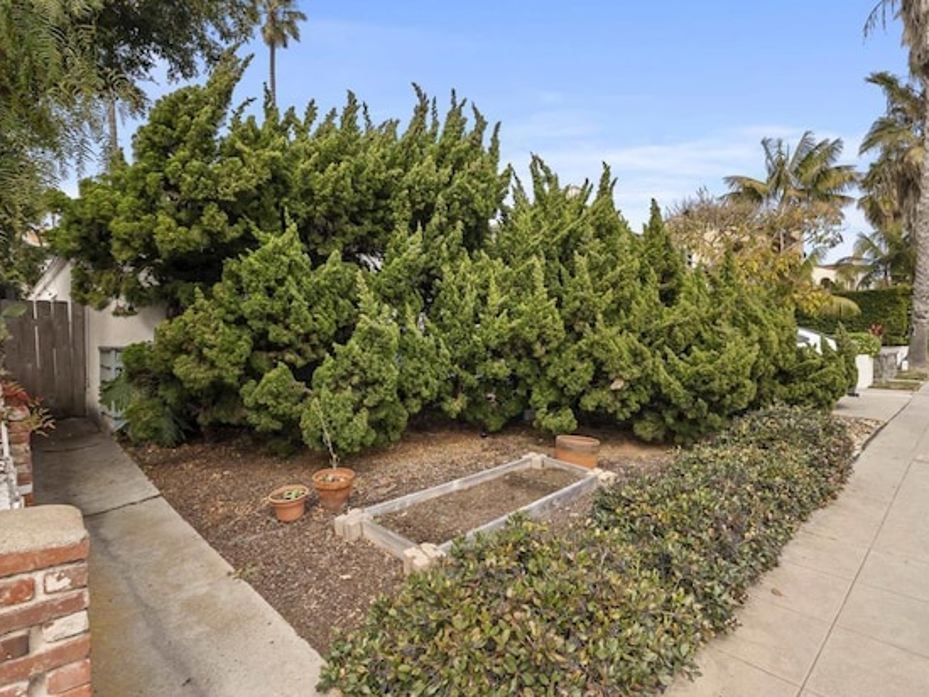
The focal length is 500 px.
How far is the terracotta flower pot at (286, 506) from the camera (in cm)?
385.4
